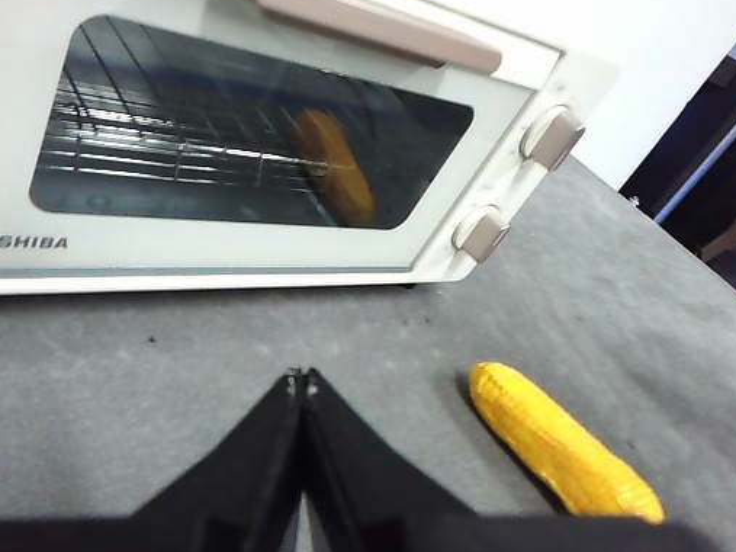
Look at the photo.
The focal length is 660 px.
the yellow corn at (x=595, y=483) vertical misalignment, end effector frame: 0.173 m down
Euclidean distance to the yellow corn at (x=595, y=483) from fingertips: 0.305 m
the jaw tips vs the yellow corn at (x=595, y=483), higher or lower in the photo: higher
